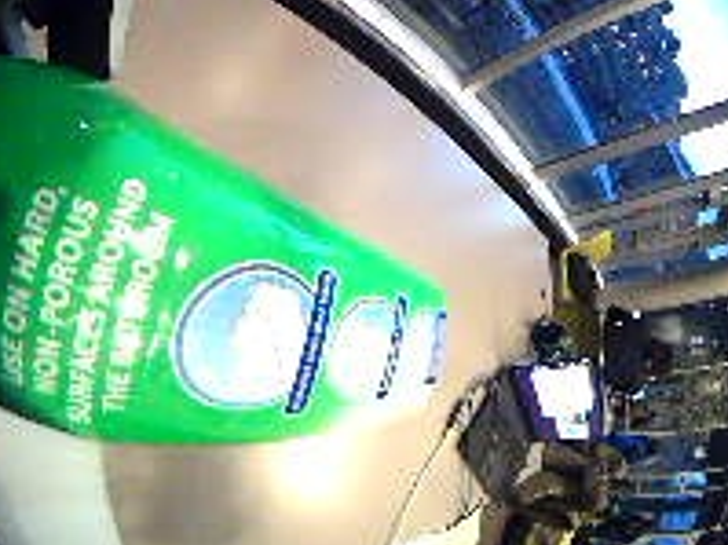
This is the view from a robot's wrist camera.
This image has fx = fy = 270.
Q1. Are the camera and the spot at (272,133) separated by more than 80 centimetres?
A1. no

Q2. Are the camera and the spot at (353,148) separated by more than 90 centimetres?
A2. no

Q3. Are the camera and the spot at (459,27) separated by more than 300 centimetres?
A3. no

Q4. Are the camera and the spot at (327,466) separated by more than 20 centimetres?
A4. yes

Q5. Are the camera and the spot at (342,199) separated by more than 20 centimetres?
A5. yes

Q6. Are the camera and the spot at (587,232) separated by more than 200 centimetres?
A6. yes

